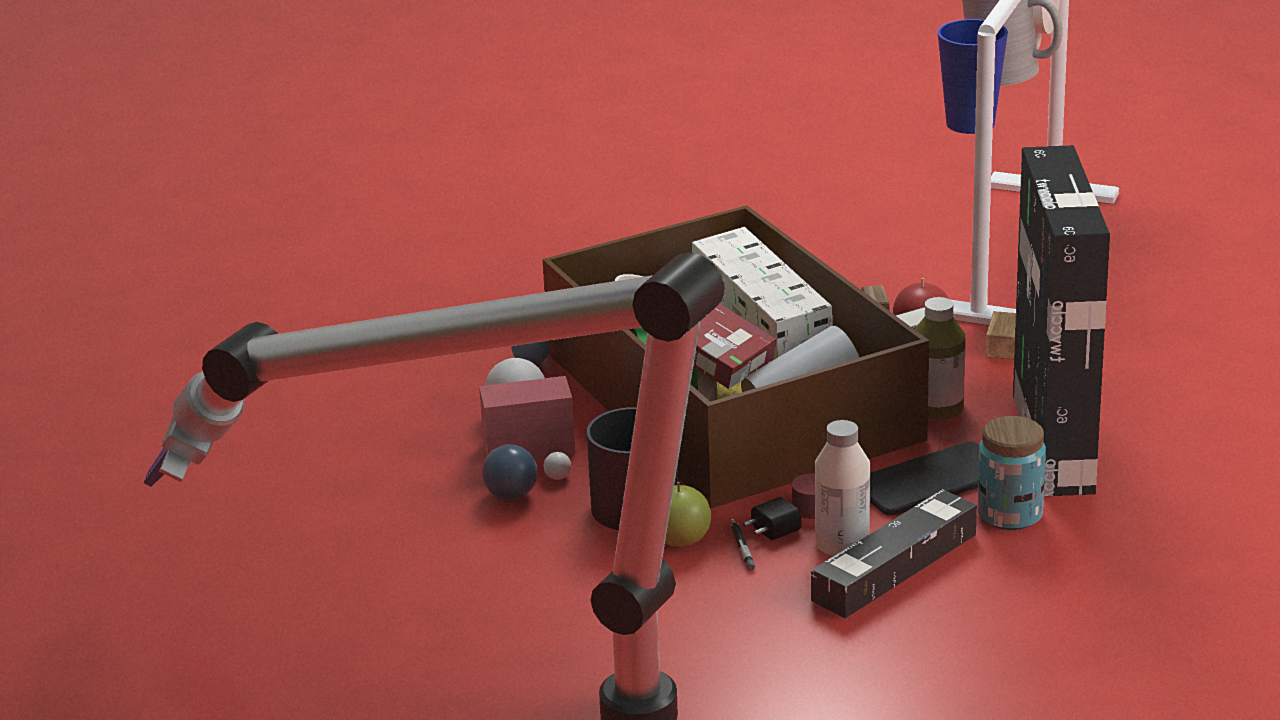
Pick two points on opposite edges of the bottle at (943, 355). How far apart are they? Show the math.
Real span ≈ 13.2 cm
Opposite edges: (935, 297), (952, 416)
Span in the image = √((952 − 935)² + (416 − 297)²) = 120 px
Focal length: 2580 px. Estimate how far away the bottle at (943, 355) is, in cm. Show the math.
Distance = focal length × real span / span in the image = 2580 × 13.2 / 120 = 283.8 cm
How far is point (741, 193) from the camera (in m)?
3.26
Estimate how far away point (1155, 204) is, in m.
3.19
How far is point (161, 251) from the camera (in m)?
3.18
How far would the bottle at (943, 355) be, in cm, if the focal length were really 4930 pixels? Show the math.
Distance = focal length × real span / span in the image = 4930 × 13.2 / 120 = 542.3 cm
